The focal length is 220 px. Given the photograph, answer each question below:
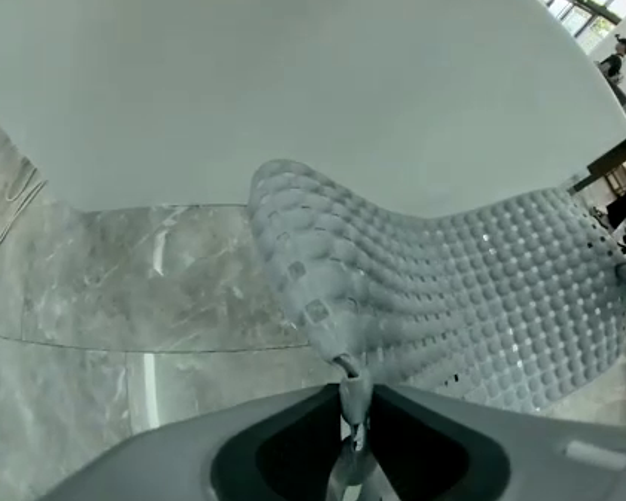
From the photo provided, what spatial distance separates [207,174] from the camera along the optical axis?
0.482 meters

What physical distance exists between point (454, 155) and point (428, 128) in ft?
0.342

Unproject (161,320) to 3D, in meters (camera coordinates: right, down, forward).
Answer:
(-0.338, 0.144, 0.444)

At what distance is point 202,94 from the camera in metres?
0.318

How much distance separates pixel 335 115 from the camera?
36.9cm

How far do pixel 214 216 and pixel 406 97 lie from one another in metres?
0.498

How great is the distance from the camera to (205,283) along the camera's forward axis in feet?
1.629

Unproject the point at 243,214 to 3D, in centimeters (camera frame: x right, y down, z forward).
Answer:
(-17.9, -9.2, 57.7)

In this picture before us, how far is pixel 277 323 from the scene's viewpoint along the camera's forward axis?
477mm

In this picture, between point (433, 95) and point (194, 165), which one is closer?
point (433, 95)

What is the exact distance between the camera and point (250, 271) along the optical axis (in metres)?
0.519

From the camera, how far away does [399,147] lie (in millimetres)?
425

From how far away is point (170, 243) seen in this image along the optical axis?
52.1 cm

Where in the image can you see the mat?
[473, 302]

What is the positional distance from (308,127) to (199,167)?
9.65 inches

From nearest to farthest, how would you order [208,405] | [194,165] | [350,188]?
[208,405] → [194,165] → [350,188]

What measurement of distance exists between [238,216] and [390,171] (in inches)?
15.19

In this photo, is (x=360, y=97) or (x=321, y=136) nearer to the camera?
(x=360, y=97)
